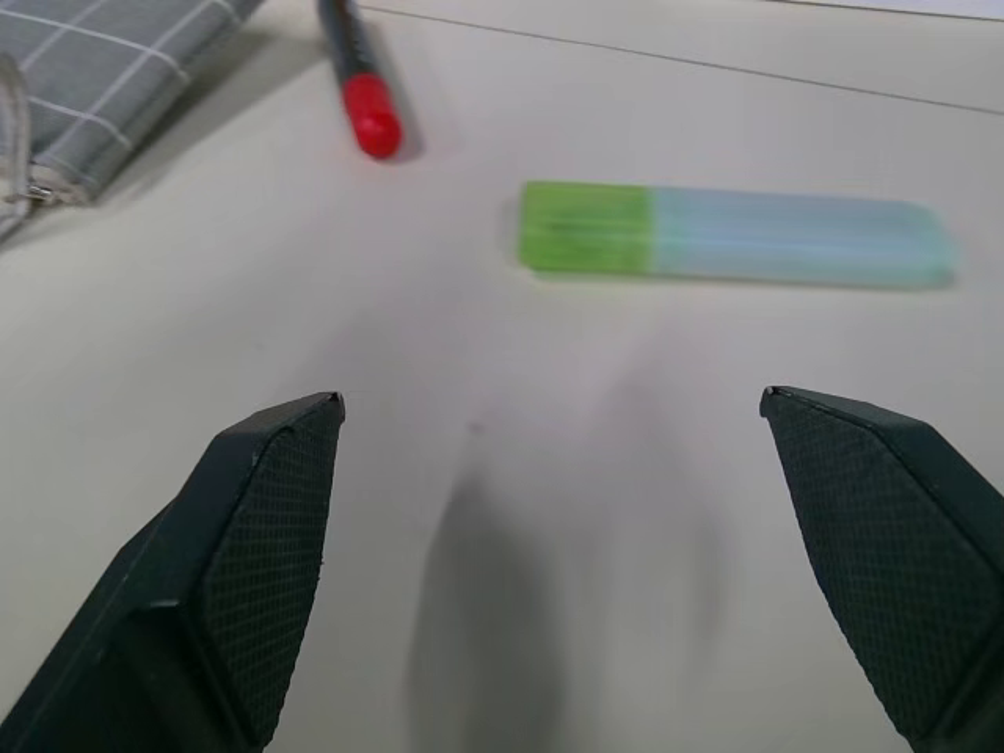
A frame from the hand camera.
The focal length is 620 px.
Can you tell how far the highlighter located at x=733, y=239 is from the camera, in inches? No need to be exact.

6 in.

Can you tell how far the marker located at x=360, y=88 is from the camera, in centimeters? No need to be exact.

21 cm.

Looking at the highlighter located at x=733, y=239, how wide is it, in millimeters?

25 mm.

